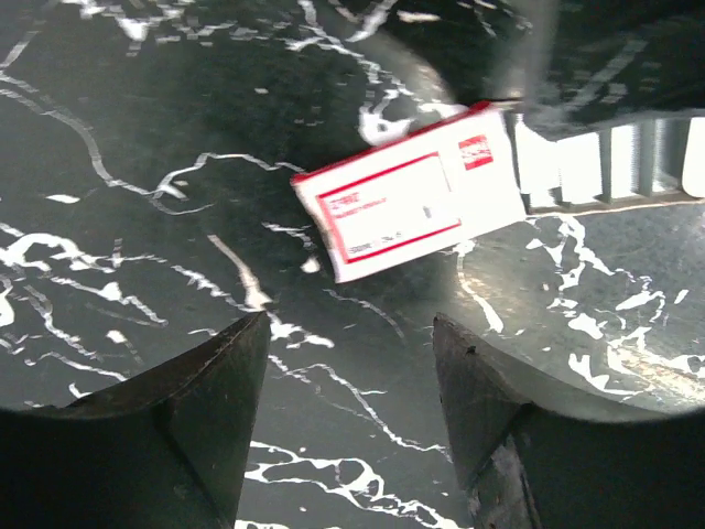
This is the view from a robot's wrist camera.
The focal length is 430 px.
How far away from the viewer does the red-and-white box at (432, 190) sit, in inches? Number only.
5.5
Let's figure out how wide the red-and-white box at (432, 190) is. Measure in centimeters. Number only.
3.9
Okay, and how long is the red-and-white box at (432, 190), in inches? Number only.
2.6
